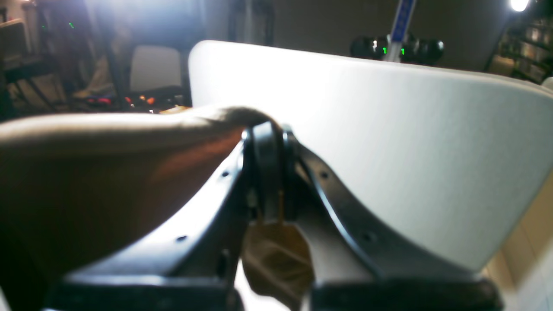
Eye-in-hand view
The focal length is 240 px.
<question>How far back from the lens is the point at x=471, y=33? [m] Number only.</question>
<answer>1.40</answer>
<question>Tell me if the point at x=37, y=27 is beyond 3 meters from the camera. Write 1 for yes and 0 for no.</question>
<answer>0</answer>
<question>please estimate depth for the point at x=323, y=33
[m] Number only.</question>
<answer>1.57</answer>
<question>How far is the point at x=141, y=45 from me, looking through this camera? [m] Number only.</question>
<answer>1.43</answer>
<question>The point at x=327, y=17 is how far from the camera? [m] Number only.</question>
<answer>1.52</answer>
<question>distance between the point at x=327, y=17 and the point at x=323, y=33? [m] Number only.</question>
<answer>0.10</answer>
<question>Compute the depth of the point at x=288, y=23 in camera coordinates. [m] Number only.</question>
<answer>1.59</answer>
